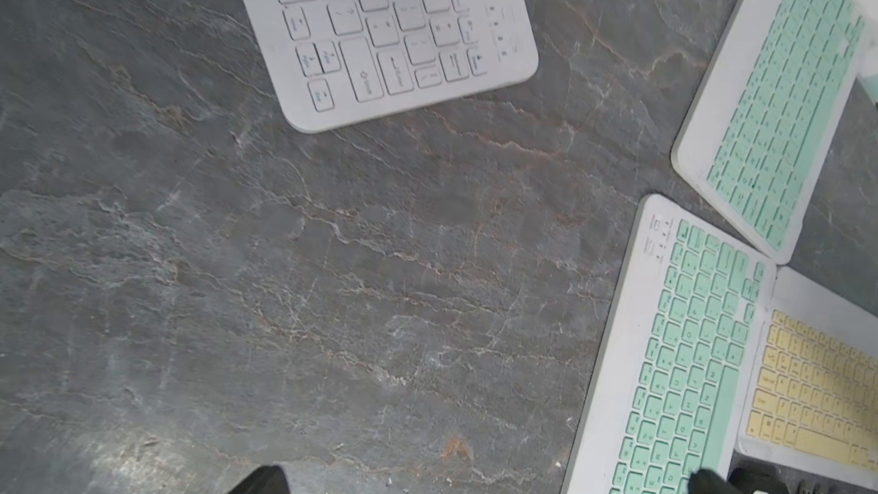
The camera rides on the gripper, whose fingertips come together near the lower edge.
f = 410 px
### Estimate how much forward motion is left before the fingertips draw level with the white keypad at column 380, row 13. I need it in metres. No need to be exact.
0.19 metres

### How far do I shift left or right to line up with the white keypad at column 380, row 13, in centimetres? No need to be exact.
left: 5 centimetres

